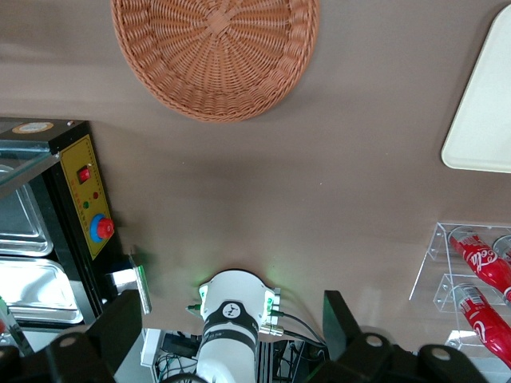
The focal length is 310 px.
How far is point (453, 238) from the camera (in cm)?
63.3
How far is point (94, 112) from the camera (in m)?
0.571
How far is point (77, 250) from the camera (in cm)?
57.6
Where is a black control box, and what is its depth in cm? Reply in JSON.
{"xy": [80, 199], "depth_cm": 55.5}
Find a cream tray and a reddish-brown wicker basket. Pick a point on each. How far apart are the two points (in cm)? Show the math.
Cream tray: pixel (482, 119), depth: about 52.9 cm
Reddish-brown wicker basket: pixel (214, 53), depth: about 49.5 cm
Offset across the image: about 46.7 cm
Depth offset = 52.9 - 49.5 = 3.4 cm
Straight-line distance = sqrt(offset across the image^2 + depth offset^2) = sqrt(46.7^2 + 3.4^2) = 46.8 cm
